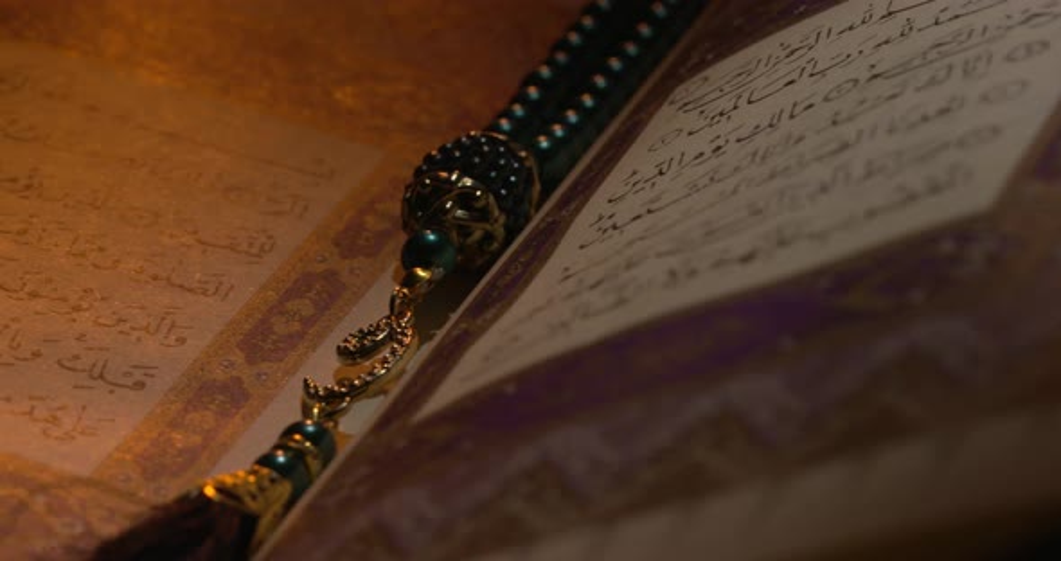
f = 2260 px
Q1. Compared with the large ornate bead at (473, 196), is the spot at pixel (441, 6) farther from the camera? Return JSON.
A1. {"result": true}

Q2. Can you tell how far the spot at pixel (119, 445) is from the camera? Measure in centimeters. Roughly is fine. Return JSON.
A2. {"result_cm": 29}

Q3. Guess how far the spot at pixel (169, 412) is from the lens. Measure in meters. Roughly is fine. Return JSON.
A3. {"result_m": 0.30}

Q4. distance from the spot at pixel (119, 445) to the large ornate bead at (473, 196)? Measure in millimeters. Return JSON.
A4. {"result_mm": 65}

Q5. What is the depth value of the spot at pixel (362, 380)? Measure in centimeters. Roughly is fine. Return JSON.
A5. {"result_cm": 30}

